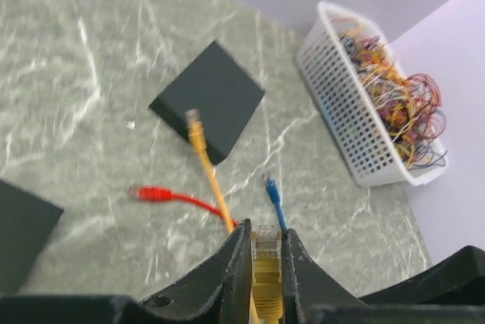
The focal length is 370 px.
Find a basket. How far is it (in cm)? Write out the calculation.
Pixel: (375, 163)
Edges: (317, 6), (407, 181)
Apparent size = √((407 - 317)² + (181 - 6)²) = 197 px
Real size ≈ 31.8 cm
Distance from the camera = focal length · real size / apparent size = 370 · 31.8 / 197 = 59.7 cm
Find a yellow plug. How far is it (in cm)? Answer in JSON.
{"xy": [267, 239], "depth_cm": 14.1}
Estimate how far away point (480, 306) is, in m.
0.169
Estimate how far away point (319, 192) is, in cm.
57.2
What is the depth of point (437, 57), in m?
0.804
